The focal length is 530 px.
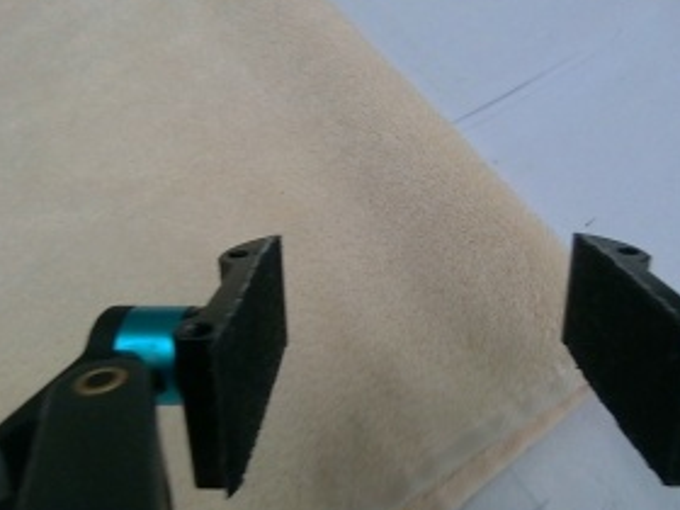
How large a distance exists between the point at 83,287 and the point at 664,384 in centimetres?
15.9

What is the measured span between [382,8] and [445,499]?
0.631ft

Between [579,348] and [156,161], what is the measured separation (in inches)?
6.07

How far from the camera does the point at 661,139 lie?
0.606 feet

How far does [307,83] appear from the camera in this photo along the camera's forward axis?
205 mm

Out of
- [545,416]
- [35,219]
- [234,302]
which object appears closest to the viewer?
[234,302]

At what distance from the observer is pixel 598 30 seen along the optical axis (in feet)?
0.704

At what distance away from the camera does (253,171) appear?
0.613 ft

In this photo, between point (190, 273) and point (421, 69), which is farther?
point (421, 69)

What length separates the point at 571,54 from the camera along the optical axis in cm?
20.9

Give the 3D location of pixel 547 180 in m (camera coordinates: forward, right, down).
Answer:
(0.179, 0.072, -0.026)

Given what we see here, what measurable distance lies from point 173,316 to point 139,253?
101 millimetres

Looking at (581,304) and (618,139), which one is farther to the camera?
(618,139)

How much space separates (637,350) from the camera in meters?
0.079

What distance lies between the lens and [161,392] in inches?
2.97

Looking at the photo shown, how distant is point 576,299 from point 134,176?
15.2 cm

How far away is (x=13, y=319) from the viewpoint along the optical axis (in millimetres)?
163

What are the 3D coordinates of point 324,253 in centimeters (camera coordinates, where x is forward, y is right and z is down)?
(17.0, -0.5, 0.0)

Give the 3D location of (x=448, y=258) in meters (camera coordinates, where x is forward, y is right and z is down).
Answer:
(0.166, 0.035, 0.001)

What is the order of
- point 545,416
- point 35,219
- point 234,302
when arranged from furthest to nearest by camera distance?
point 35,219 → point 545,416 → point 234,302

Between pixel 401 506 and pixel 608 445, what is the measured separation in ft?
0.188

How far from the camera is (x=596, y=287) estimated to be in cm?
9.1
